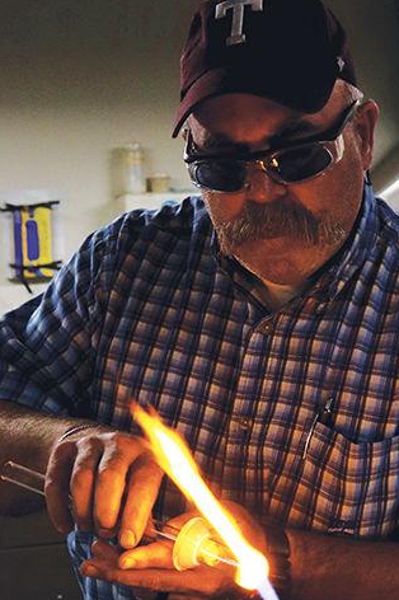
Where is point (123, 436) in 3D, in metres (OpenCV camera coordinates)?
(-0.10, 0.17, 1.55)

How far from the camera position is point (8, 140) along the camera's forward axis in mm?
4873

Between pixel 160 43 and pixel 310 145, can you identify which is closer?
pixel 310 145

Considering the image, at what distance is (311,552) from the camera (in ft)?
5.20

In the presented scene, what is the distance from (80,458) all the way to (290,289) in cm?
49

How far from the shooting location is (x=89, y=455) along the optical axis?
5.00 ft

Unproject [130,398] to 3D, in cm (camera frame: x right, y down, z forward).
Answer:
(-11, 16, 193)

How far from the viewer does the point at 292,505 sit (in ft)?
5.80

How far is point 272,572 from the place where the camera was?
1.56 meters

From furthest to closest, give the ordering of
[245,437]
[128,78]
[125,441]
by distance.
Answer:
[128,78] > [245,437] > [125,441]

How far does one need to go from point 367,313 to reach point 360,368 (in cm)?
8

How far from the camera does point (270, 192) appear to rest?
1.70m

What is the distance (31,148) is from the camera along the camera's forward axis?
193 inches

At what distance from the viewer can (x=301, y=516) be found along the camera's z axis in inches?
69.2

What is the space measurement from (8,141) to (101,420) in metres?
3.09

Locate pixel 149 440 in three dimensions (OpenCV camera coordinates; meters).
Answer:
(-0.07, 0.19, 1.61)

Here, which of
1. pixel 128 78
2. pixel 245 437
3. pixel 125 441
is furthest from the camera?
pixel 128 78

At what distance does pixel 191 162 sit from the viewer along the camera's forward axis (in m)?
1.73

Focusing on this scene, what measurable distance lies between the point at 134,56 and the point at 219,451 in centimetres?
344

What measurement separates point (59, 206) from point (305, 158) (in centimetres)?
333

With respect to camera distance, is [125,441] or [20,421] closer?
[125,441]

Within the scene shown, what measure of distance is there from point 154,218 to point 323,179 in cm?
41
